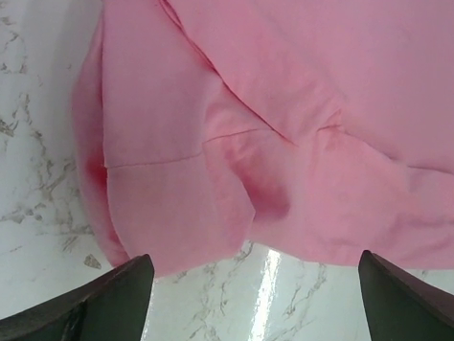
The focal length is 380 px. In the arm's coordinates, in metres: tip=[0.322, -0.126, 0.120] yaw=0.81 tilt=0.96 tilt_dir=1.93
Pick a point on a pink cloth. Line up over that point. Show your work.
Pink cloth: pixel (329, 82)
Going straight down, the gripper lands at: (182, 244)
Error right in the image ~ 0.134 m
Error up in the image ~ 0.119 m
Image right, in the arm's axes = (cos(yaw), sin(yaw)) = (cos(0.81), sin(0.81)) = (0.689, 0.724)
Image up, in the arm's axes = (-sin(yaw), cos(yaw)) = (-0.724, 0.689)
Move = error right * image right + error up * image up = 0.134 * (0.689, 0.724) + 0.119 * (-0.724, 0.689) = (0.006, 0.179) m
Target = tip + move = (0.322, -0.126) + (0.006, 0.179) = (0.328, 0.053) m
Length of the move = sqrt(0.006**2 + 0.179**2) = 0.179 m
Lined up before the move (within 0.02 m)? 0.179 >= 0.02, so no
